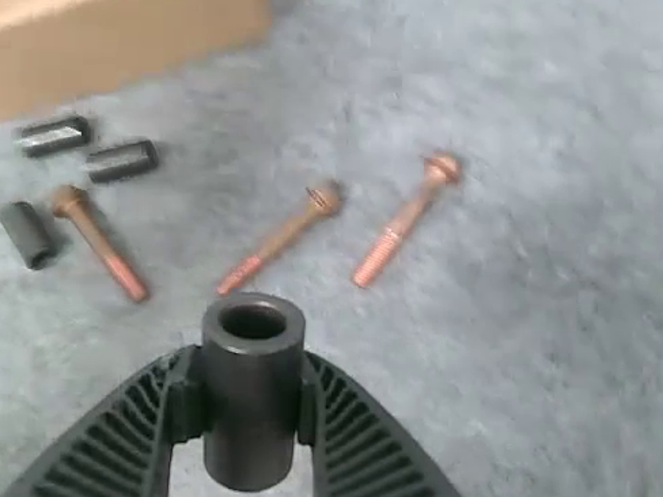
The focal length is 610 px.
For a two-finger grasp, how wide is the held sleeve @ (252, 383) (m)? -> 0.018
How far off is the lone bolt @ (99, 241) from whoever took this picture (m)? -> 0.313
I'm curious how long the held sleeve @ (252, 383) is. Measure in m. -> 0.042
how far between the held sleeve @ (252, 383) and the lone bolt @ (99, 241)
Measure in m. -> 0.221
